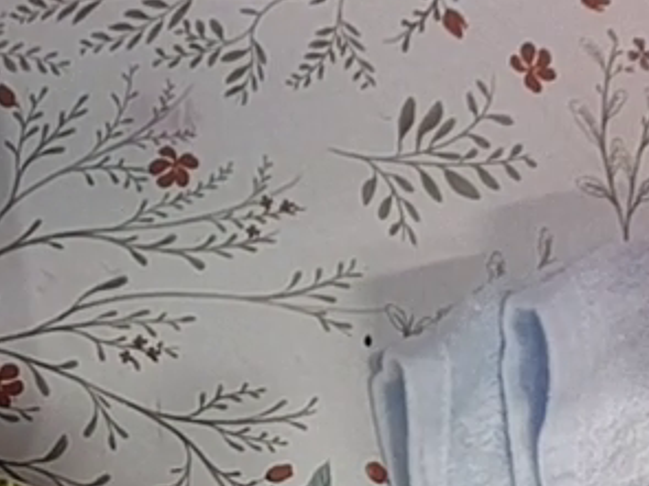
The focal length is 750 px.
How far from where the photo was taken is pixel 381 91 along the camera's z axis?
0.244 m

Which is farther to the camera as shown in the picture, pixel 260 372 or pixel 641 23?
pixel 641 23

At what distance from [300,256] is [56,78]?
10.1cm

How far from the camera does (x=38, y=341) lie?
0.740 ft

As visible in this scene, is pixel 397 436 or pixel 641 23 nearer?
pixel 397 436

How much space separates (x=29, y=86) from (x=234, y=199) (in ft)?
0.261

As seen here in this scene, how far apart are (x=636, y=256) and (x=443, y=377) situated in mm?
81

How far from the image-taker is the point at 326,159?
0.787 feet

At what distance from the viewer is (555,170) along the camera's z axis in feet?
0.810

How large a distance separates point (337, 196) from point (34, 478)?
5.28 inches

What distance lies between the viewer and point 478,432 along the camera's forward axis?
21.6 cm

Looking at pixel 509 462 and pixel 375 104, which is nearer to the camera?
pixel 509 462

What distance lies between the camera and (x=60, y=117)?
0.234m

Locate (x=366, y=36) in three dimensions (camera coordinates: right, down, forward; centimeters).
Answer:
(1.5, -6.9, 24.6)

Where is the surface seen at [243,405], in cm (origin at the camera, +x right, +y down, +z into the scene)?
(-2.5, 5.1, 23.0)

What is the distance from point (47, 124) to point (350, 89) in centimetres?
10.1

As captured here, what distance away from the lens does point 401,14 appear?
24.8 centimetres

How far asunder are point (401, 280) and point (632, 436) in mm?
96

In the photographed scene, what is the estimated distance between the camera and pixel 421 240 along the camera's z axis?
24.0cm

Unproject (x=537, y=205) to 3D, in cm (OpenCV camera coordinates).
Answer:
(7.2, -1.3, 24.5)

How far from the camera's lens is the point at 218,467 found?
22.7 cm
